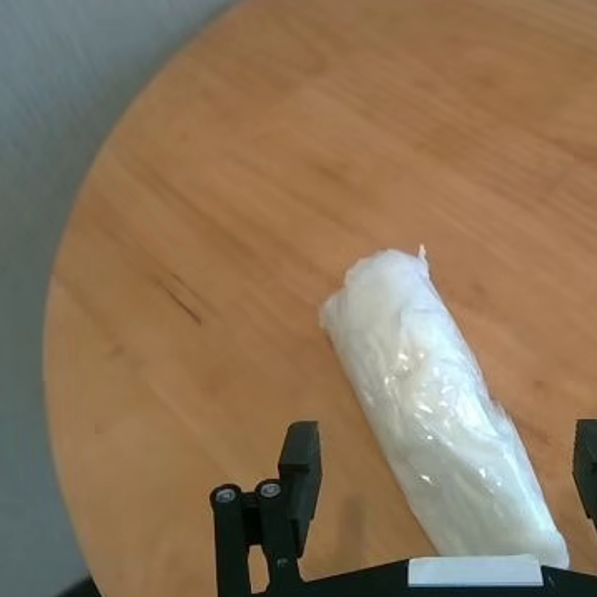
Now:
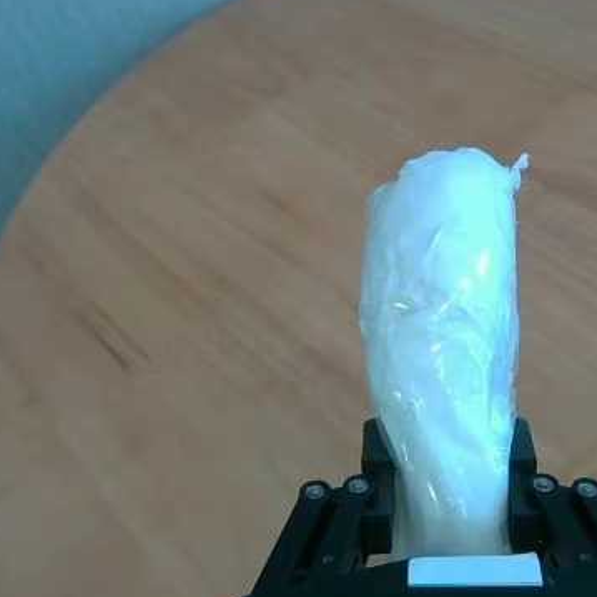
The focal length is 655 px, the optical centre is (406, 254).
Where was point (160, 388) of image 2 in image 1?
[232, 340]
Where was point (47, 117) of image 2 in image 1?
[99, 95]
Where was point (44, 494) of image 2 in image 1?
[136, 432]
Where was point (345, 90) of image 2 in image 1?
[384, 68]
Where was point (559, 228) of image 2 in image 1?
[590, 195]
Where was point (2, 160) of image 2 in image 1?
[57, 136]
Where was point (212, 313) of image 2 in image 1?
[274, 274]
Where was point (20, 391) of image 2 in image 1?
[106, 344]
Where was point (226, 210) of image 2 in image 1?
[281, 180]
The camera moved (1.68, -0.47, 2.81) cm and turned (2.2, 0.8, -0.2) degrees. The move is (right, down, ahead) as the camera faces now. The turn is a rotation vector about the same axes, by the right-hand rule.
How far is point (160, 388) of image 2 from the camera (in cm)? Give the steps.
Same point in image 1: (232, 340)
Lens distortion: small
Corrected for the turn = (232, 340) rotated by (-2.2, -0.8, 0.2) degrees = (221, 365)
Shift in x = 221 - 160 = 61 px
Pixels from centre = 221 - 406 = -185 px
Depth = (focal length × move right - pixels from centre × move ahead) / shift = (655 × 1.68 - (-185) × 2.81) / 61 = (1100.4 - (-519.85)) / 61 = 1620.25 / 61 = 26.6 cm
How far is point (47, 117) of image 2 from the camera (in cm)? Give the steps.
Same point in image 1: (99, 95)
Lens distortion: small
Corrected for the turn = (99, 95) rotated by (-2.2, -0.8, 0.2) degrees = (91, 119)
Shift in x = 91 - 47 = 44 px
Pixels from centre = 91 - 406 = -315 px
Depth = (focal length × move right - pixels from centre × move ahead) / shift = (655 × 1.68 - (-315) × 2.81) / 44 = (1100.4 - (-885.15)) / 44 = 1985.55 / 44 = 45.1 cm
